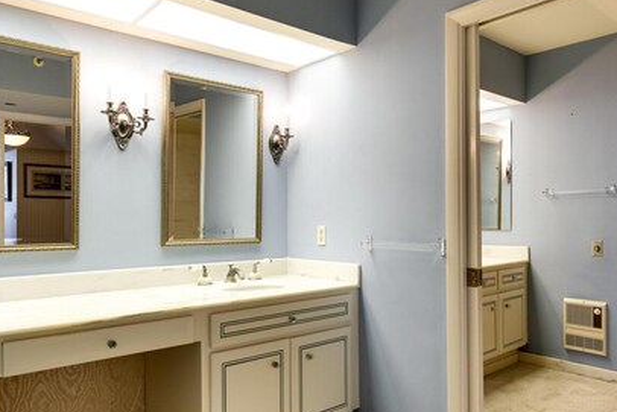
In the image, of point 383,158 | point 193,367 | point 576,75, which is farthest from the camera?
point 576,75

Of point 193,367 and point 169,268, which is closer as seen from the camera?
point 193,367

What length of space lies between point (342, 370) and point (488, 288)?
157 centimetres

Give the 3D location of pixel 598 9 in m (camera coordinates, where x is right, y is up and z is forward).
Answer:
(1.98, 1.34, 3.22)

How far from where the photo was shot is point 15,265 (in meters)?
2.27

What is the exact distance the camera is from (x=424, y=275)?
8.04ft

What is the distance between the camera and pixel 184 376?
2274 mm

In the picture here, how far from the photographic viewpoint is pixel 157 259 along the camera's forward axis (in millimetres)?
2707

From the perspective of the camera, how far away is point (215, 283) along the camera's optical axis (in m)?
2.84

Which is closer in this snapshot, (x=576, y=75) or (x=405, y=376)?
(x=405, y=376)

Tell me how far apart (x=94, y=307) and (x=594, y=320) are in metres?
3.55

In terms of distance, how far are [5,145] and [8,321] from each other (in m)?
0.90

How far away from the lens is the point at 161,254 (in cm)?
272

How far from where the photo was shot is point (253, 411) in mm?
2310

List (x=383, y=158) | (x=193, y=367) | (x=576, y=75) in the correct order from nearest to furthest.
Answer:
(x=193, y=367) < (x=383, y=158) < (x=576, y=75)

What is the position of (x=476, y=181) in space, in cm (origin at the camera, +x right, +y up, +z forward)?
(82, 12, 232)

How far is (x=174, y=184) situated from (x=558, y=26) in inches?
118

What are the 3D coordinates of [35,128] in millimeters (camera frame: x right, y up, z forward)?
(-1301, 369, 2351)

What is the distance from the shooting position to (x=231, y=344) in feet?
7.39

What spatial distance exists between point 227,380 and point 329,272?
980mm

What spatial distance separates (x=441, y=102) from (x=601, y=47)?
2265 millimetres

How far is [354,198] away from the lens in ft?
9.28

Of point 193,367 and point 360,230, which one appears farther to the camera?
point 360,230
